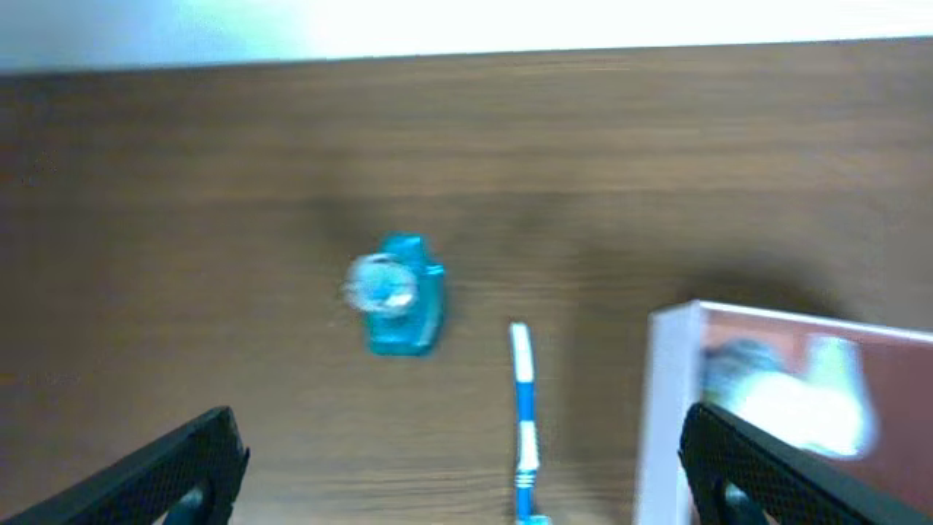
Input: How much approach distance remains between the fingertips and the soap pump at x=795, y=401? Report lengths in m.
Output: Approx. 0.133 meters.
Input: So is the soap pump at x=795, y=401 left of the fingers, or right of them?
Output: Right, judging by the image.
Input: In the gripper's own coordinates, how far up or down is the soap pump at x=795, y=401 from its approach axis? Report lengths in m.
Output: You'd move 0.115 meters down.
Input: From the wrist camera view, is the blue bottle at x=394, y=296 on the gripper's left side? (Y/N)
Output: Y
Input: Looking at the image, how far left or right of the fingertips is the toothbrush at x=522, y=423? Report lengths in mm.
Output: 45 millimeters right or so.
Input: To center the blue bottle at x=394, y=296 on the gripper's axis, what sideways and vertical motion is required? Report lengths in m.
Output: Move 0.039 meters left and 0.055 meters down.
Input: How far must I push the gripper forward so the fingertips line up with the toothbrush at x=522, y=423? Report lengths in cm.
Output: 21.9 centimeters forward.
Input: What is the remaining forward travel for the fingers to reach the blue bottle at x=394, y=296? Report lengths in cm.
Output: Looks like 14.8 centimeters.
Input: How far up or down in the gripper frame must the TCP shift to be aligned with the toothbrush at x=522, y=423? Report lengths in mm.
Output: The gripper should go 216 millimeters down.
